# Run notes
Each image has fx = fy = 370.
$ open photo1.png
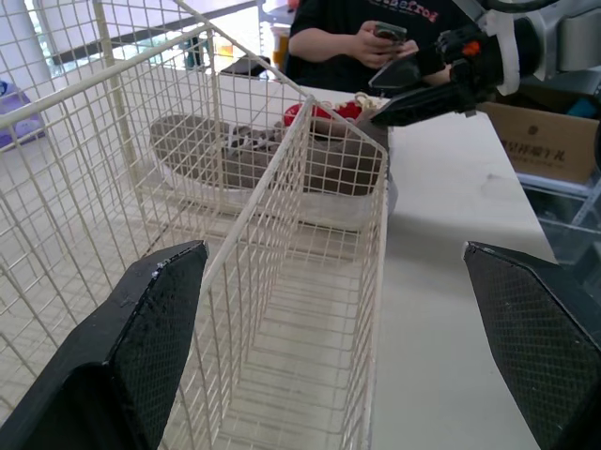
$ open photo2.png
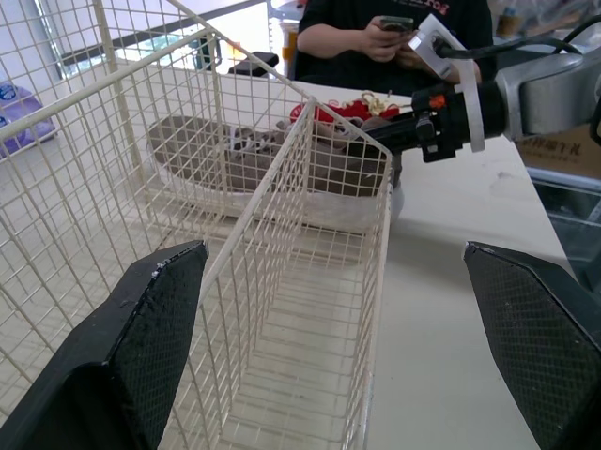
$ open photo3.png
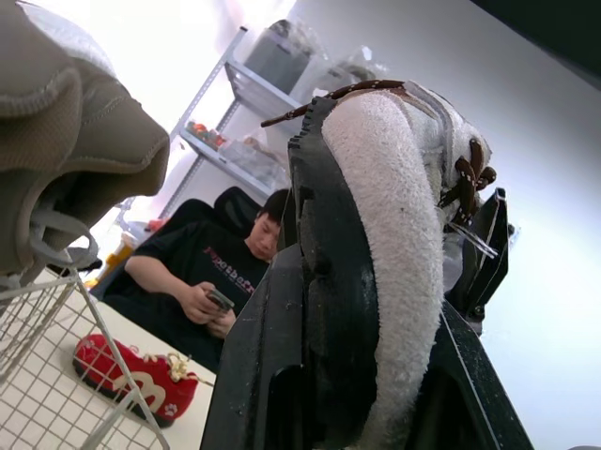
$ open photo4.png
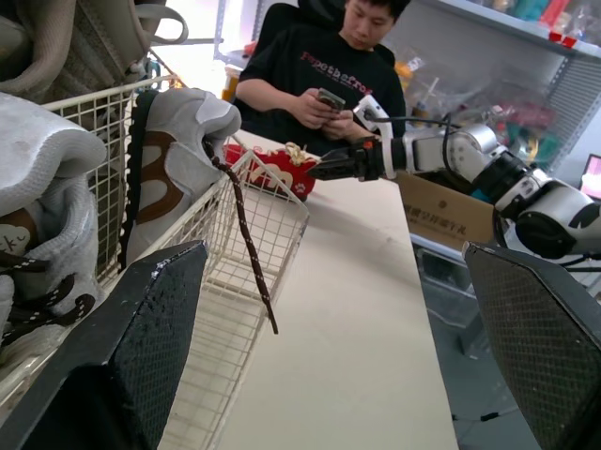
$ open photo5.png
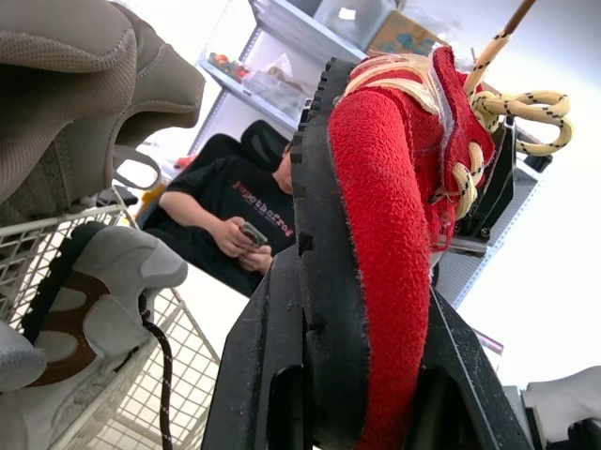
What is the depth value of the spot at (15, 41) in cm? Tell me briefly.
Roughly 10.1 centimetres.
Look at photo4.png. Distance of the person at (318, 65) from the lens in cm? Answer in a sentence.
It's roughly 116.4 centimetres from the lens.
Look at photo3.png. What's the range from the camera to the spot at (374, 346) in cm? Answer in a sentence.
That's 5.8 centimetres.
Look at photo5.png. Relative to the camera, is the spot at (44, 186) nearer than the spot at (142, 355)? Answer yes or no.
Yes.
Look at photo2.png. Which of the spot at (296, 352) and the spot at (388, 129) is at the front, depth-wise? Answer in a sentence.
The spot at (296, 352) is nearer.
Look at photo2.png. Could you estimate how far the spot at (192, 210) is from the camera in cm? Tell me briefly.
Depth: 37.0 centimetres.
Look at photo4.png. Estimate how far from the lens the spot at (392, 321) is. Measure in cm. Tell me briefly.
41.9 centimetres from the camera.
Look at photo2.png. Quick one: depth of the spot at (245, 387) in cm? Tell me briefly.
24.7 centimetres or so.
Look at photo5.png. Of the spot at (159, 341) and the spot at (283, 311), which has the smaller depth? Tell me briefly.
the spot at (283, 311)
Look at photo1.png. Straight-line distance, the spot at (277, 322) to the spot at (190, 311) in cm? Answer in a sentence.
I'd say 20.8 centimetres.
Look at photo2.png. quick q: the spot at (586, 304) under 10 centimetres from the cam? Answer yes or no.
Yes.
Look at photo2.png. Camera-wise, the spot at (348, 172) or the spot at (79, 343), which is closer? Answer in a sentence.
The spot at (79, 343) is in front.
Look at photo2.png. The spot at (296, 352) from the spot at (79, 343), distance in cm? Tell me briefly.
~22.6 centimetres
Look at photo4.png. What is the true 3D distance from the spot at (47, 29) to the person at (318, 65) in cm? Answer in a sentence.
It's about 109.6 centimetres.
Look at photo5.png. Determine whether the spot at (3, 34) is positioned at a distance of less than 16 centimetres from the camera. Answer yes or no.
Yes.
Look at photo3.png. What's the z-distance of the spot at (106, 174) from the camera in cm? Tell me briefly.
Roughly 18.5 centimetres.
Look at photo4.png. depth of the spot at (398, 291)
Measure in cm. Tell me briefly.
Roughly 47.0 centimetres from the viewpoint.
